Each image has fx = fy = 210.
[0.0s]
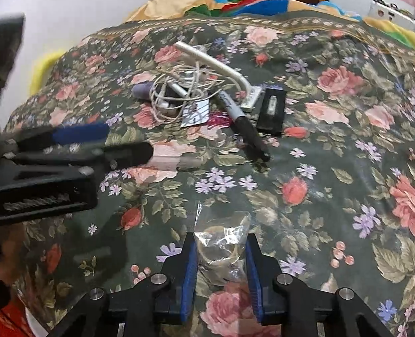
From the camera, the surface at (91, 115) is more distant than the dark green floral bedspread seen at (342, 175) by 126 mm.
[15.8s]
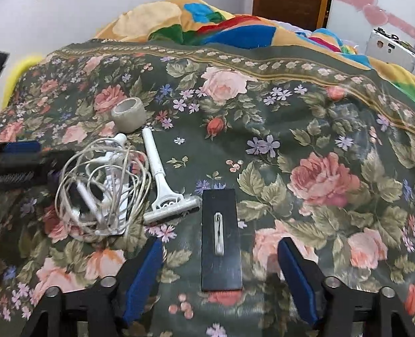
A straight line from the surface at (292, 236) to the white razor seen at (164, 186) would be 97 mm long.
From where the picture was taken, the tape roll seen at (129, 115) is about 194 mm away.
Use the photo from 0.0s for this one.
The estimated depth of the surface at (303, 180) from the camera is 139 mm.
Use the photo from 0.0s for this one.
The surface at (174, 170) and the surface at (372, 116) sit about 211 mm from each other.
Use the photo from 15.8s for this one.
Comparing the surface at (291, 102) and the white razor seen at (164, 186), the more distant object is the surface at (291, 102).
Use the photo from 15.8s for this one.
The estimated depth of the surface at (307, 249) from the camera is 120 mm.
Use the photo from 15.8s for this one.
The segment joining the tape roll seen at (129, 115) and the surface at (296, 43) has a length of 213 mm.
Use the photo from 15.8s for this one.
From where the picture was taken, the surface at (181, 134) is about 203 mm away.
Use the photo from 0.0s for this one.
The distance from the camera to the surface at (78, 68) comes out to 415 mm.
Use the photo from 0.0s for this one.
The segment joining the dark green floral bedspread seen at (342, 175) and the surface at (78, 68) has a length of 589 mm.
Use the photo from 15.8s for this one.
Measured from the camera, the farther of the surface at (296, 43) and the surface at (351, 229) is the surface at (296, 43).
